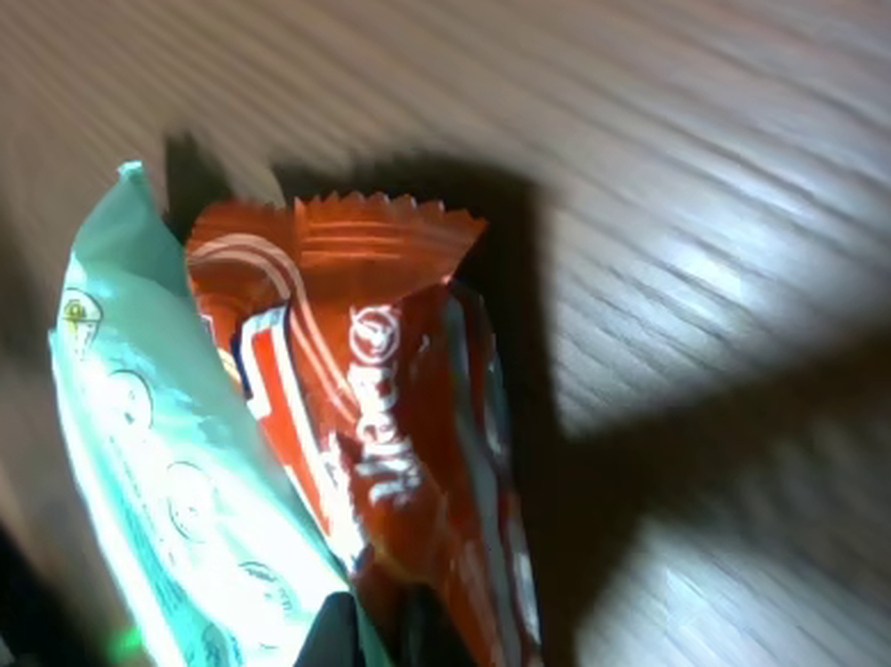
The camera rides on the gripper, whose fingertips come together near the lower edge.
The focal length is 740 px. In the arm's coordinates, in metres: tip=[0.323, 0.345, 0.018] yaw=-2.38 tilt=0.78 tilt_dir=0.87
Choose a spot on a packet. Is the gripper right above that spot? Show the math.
Packet: pixel (225, 569)
Spot straight below the gripper: (498, 544)
Gap right in the image ≈ -0.028 m
Gap up in the image ≈ -0.003 m
Image right, in the arm's axes = (cos(yaw), sin(yaw)) = (cos(-2.38), sin(-2.38)) = (-0.724, -0.690)
Image up, in the arm's axes = (-sin(yaw), cos(yaw)) = (0.690, -0.724)
Move = gap right × image right + gap up × image up = -0.028 × (-0.724, -0.690) + (-0.003) × (0.690, -0.724) = (0.018, 0.021) m
Goal = tip + move = (0.323, 0.345) + (0.018, 0.021) = (0.341, 0.366) m
Length of the move = √(0.018² + 0.021²) = 0.028 m
Lined up (within 0.02 m)? 0.028 ≥ 0.02, so no
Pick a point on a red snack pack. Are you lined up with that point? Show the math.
Red snack pack: pixel (357, 346)
Spot straight below the gripper: (498, 544)
Gap right in the image ≈ -0.006 m
Gap up in the image ≈ 0.040 m
Image right, in the arm's axes = (cos(yaw), sin(yaw)) = (cos(-2.38), sin(-2.38)) = (-0.724, -0.690)
Image up, in the arm's axes = (-sin(yaw), cos(yaw)) = (0.690, -0.724)
Move = gap right × image right + gap up × image up = -0.006 × (-0.724, -0.690) + 0.040 × (0.690, -0.724) = (0.032, -0.025) m
Goal = tip + move = (0.323, 0.345) + (0.032, -0.025) = (0.355, 0.320) m
Length of the move = √(0.032² + (-0.025)²) = 0.041 m
Lined up (within 0.02 m)? 0.041 ≥ 0.02, so no
